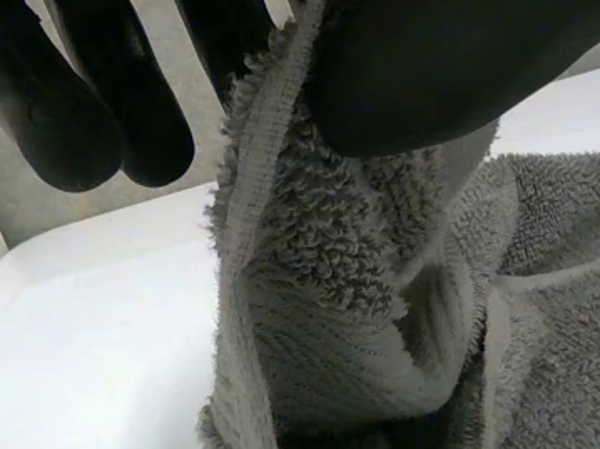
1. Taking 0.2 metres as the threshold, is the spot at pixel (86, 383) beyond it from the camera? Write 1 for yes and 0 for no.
1
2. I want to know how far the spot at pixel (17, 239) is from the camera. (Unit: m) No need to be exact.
0.66 metres
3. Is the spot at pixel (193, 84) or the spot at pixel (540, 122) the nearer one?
the spot at pixel (540, 122)
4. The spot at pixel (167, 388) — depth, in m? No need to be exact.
0.31 metres
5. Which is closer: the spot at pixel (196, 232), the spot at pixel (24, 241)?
the spot at pixel (196, 232)
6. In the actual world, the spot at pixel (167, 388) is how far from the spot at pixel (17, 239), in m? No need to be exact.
0.43 metres
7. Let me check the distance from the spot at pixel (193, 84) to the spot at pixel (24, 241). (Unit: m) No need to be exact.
0.24 metres
